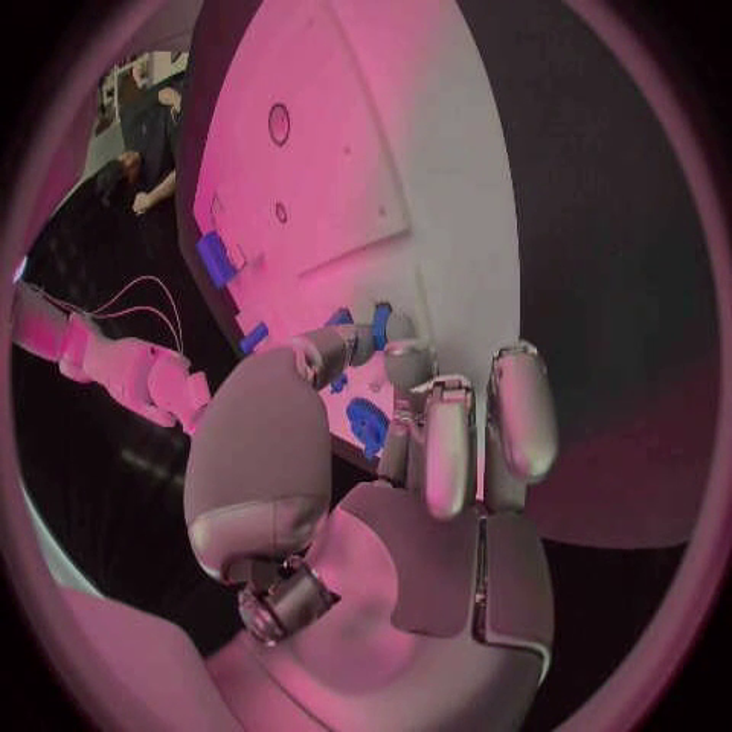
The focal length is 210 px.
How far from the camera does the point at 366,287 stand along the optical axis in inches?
5.31

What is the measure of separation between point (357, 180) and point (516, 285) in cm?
9.2

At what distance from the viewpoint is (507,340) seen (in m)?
0.10

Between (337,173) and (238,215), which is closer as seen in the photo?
(337,173)

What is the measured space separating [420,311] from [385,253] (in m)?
0.04

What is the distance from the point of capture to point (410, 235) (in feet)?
0.34

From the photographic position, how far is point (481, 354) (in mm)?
115

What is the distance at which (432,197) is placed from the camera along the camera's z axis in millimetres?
86

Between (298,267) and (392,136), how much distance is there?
10.8 centimetres

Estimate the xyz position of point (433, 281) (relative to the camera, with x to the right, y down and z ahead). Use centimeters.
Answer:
(3.6, -3.8, 11.0)

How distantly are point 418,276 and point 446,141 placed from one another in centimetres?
6.0

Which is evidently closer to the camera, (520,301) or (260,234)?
(520,301)

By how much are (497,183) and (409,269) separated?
60 mm

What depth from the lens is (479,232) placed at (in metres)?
0.08

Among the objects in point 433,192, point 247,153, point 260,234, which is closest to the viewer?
point 433,192

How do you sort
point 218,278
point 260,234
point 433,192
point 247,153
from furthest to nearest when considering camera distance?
point 218,278 > point 260,234 > point 247,153 > point 433,192

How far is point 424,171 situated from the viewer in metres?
0.08

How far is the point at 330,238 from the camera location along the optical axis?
4.82 inches

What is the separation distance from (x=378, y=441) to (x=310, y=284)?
14.9 centimetres

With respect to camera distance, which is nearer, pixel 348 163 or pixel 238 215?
pixel 348 163

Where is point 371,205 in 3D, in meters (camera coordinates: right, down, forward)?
(0.001, -0.068, 0.097)

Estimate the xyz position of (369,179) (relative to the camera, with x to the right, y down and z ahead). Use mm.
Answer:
(1, -76, 89)

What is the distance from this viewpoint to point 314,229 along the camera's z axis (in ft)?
0.41
